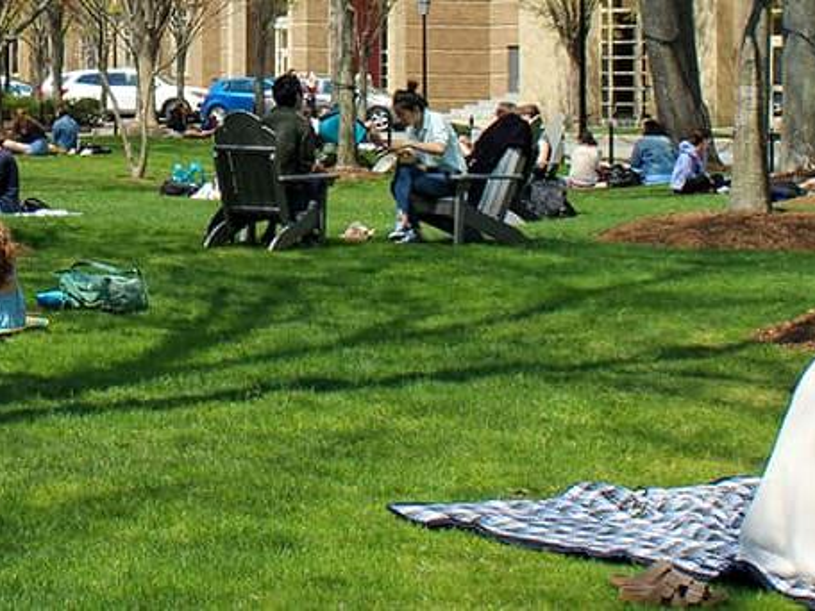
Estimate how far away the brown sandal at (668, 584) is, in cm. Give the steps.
Endpoints: (610, 580), (725, 593)
Actual size ≈ 27.2 cm
Size in the image = √((725 - 610)² + (593 - 580)²) = 116 px
Focal length ≈ 2940 px
Depth = focal length · actual size / size in the image = 2940 · 27.2 / 116 = 689.4 cm
